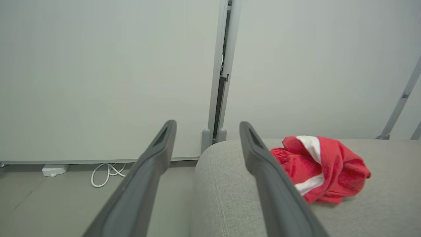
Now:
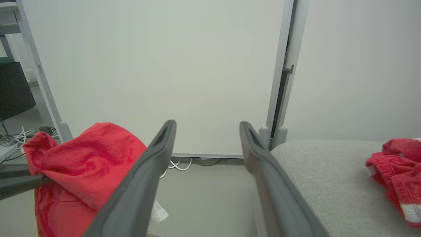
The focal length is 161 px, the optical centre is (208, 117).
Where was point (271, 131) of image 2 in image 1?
[213, 133]
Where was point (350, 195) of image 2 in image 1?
[251, 183]
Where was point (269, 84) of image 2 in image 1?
[209, 90]
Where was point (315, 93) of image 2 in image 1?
[248, 98]
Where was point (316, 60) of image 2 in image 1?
[247, 70]
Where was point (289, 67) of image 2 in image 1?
[225, 76]
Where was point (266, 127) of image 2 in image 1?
[208, 130]
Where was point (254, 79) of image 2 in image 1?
[194, 84]
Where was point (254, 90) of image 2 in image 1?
[195, 95]
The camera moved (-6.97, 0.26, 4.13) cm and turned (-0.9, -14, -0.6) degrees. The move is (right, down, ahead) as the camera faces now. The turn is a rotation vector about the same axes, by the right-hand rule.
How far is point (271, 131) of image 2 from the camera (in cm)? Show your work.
Same point in image 1: (213, 133)
Lens distortion: small
Corrected for the turn = (213, 133) rotated by (0.9, 14, 0.6) degrees = (253, 131)
Shift in x = 253 − 271 = -18 px
Pixels from centre = 253 − 208 = 45 px
Depth = (focal length × move right − pixels from centre × move ahead) / shift = (161 × (-6.97) − 45 × 4.13) / (-18) = (-1122.17 − 185.85) / (-18) = -1308.02 / (-18) = 72.7 cm
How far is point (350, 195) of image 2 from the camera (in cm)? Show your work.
Same point in image 1: (251, 183)
Lens distortion: too large to triangulate
Depth by eye ≈ 24.5 cm
